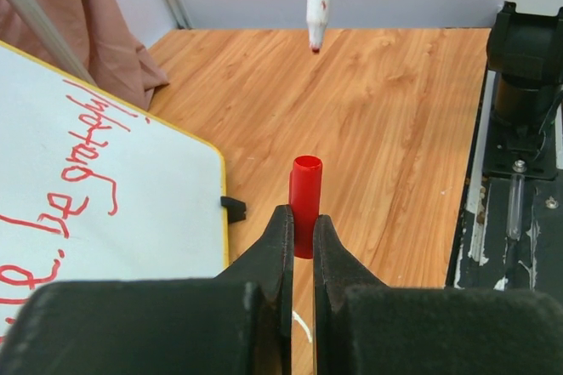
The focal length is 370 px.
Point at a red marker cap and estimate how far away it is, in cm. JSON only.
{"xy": [304, 178], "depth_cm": 13.1}
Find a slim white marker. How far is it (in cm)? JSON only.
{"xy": [315, 15], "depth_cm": 12.1}
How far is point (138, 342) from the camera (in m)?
0.031
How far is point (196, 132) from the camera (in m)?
0.570
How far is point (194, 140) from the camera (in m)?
0.453
